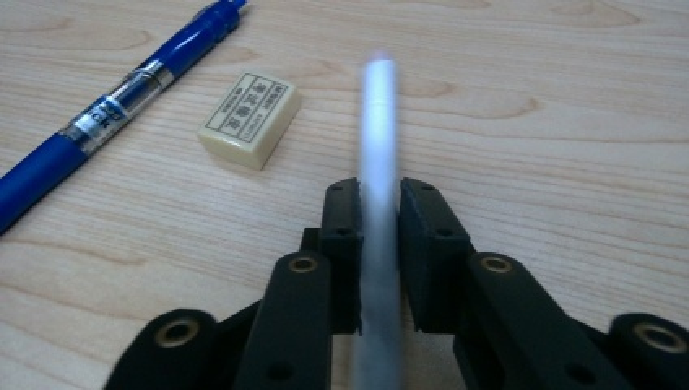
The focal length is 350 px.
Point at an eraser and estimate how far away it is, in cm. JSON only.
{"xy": [247, 119], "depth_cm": 11.9}
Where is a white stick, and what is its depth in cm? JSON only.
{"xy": [377, 163], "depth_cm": 10.2}
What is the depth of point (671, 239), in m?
0.111
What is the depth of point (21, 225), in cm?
11.5
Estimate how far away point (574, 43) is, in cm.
15.4
